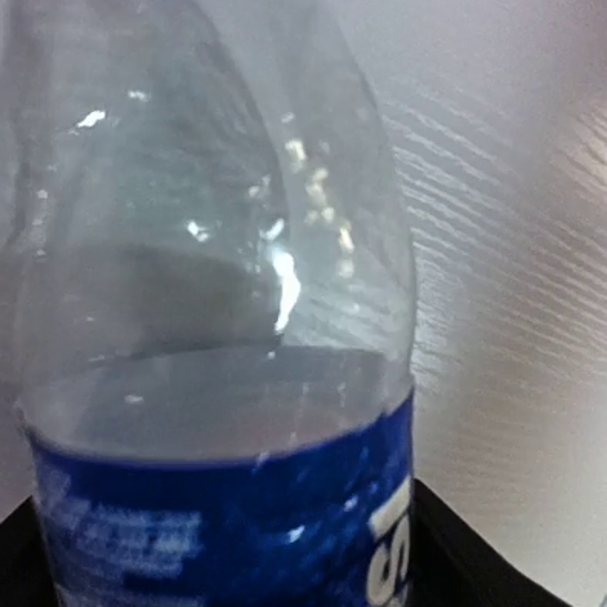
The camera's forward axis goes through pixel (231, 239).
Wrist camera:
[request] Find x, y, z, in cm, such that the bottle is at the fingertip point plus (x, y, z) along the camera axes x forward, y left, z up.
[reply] [0.9, 0.7, 6.3]
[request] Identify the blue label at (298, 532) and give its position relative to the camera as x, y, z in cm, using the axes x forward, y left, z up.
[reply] [5.5, -0.8, -3.5]
